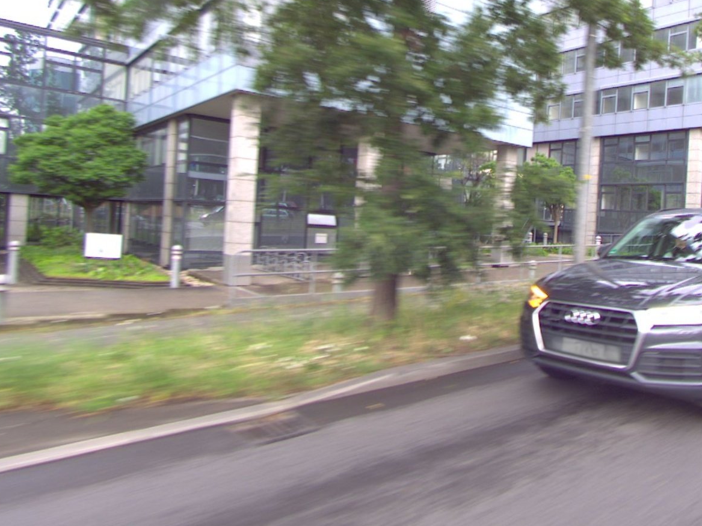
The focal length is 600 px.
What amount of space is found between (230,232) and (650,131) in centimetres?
3121

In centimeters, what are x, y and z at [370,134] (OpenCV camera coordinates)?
(21, -135, 645)

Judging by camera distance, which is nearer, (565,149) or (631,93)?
(631,93)

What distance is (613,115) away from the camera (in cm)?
4004

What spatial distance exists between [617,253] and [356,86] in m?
3.76

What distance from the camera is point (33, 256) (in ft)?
77.5

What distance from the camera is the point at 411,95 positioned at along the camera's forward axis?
22.9 ft

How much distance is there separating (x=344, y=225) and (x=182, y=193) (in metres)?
20.5

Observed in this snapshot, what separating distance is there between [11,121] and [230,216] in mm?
15775

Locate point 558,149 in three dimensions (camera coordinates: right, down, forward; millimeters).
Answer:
(16613, -8704, 45889)

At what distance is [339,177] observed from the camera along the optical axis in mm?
7860

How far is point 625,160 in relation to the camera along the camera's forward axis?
39.8 meters

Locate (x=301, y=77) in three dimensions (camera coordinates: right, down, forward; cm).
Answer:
(-52, -189, 631)

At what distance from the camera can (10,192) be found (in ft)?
97.5

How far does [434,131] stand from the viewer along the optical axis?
22.8 ft

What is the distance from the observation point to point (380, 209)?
254 inches

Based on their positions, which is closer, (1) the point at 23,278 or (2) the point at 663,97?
(1) the point at 23,278

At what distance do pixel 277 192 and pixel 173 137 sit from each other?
19283 mm

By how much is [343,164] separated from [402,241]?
2025 mm

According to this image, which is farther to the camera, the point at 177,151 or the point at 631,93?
the point at 631,93

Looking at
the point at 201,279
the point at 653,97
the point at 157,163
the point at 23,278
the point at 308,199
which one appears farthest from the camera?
the point at 653,97

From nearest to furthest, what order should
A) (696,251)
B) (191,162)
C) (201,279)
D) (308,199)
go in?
1. (696,251)
2. (308,199)
3. (201,279)
4. (191,162)

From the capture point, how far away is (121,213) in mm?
34517
